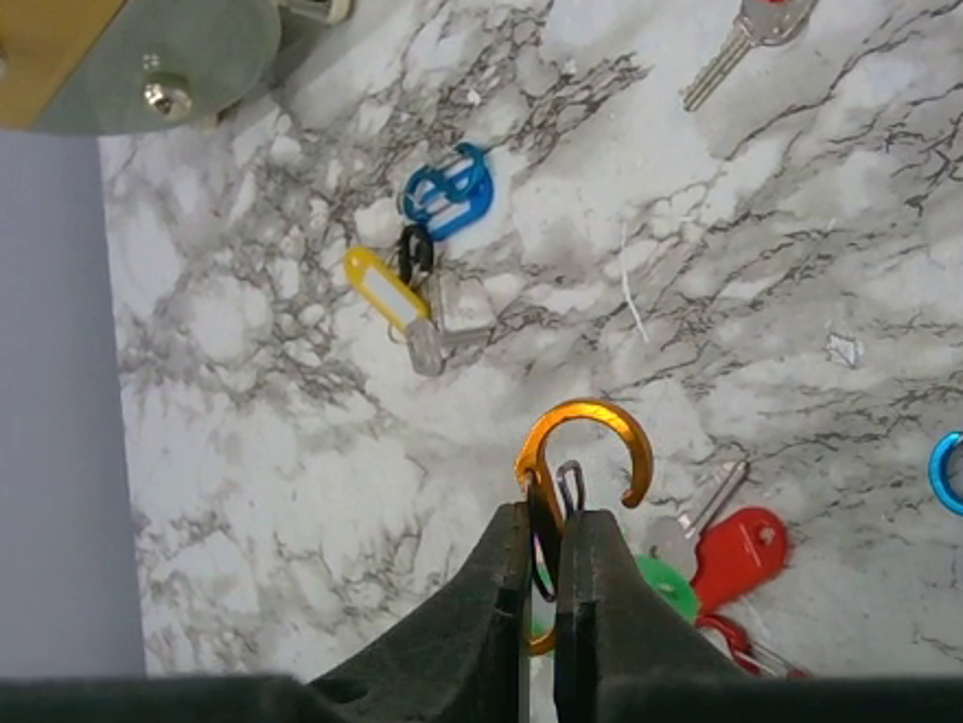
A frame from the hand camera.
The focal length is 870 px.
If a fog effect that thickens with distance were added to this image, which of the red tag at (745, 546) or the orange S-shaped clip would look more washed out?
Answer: the red tag
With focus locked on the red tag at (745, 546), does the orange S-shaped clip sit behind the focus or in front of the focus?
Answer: in front of the focus
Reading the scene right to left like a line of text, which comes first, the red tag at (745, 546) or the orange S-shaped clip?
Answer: the red tag
